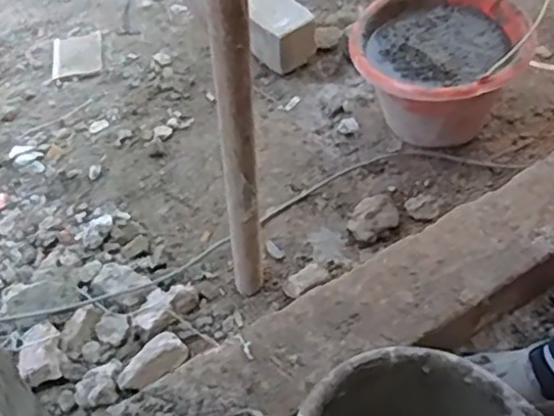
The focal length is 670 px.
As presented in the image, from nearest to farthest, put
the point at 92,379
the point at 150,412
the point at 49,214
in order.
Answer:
the point at 150,412 < the point at 92,379 < the point at 49,214

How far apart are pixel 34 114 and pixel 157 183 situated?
31.8cm

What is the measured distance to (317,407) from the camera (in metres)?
0.69

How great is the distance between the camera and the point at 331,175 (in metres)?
1.16

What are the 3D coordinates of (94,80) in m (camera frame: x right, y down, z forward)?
(-0.367, -0.257, 1.337)

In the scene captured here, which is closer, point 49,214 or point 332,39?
point 49,214

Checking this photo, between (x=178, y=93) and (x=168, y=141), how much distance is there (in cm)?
14.0

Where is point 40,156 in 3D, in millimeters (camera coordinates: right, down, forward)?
(-427, -92, 1203)

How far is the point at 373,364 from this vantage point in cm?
73.1

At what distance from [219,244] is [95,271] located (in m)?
0.19

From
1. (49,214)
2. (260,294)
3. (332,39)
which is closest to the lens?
(260,294)

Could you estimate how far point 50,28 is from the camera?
1453mm

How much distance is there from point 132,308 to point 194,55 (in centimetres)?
60.7

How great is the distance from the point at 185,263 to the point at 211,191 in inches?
5.94

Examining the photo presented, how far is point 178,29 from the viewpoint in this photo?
1.44 meters

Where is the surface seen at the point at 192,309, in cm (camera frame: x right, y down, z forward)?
(-12.4, 14.9, 98.6)

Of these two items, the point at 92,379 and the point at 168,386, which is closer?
the point at 168,386

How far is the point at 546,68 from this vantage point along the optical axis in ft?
4.38

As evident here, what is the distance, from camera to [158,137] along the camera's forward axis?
1.23m

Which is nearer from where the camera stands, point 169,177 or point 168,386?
point 168,386

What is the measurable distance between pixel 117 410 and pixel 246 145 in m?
0.35

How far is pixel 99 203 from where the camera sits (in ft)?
3.73

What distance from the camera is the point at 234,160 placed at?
0.78m
